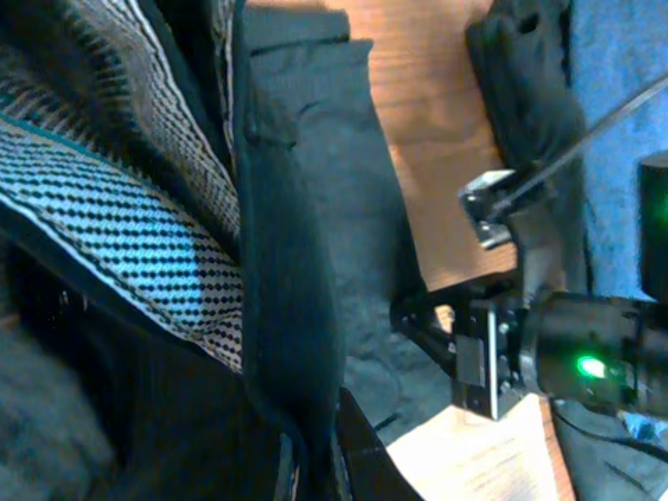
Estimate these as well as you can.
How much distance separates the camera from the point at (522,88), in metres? Around 0.390 metres
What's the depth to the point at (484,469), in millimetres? Around 394 millimetres
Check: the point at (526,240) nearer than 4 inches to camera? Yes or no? No
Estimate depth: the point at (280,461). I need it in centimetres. Around 6.4 centimetres
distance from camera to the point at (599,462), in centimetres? Around 45.9 centimetres
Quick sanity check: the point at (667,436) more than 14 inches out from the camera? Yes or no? Yes
